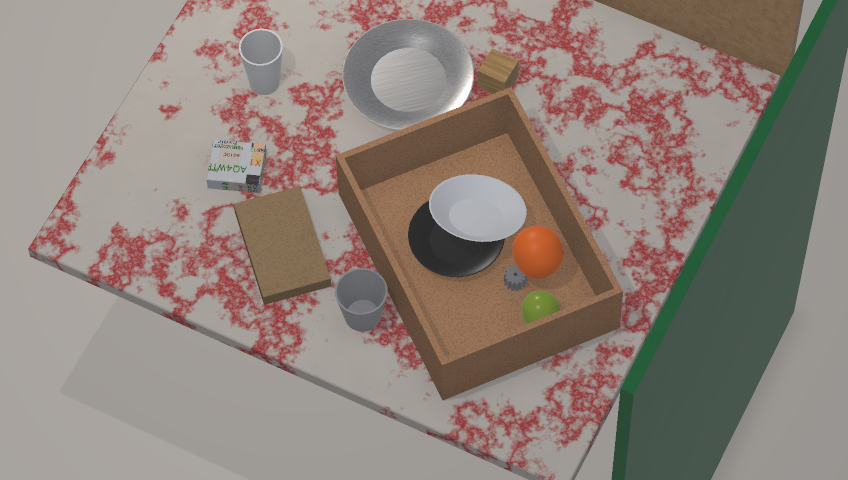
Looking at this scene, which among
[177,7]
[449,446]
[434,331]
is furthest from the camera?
[177,7]

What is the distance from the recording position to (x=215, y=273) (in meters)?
4.675

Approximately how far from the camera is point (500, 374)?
4.573m

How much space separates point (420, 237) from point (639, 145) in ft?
1.280

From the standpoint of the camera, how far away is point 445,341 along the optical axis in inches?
181.42

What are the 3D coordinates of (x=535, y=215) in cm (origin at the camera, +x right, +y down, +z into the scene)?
(17.6, -3.9, 471.4)

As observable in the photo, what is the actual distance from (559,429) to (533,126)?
53.8 cm

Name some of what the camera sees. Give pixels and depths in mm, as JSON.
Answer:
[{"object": "box", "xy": [236, 166], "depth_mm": 4736}, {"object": "cup", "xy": [262, 60], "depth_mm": 4831}]

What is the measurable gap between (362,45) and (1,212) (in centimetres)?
107.2

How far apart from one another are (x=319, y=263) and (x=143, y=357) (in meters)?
0.914

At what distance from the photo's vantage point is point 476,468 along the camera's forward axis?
5.358 m

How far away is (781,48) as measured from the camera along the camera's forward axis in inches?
187.84

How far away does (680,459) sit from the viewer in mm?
4835

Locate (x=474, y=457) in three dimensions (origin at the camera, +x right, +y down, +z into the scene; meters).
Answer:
(0.091, 0.390, 5.369)

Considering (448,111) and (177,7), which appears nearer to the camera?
(448,111)

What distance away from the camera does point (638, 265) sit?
4672mm

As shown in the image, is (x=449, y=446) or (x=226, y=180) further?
(x=449, y=446)

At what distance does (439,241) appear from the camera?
4.689 metres
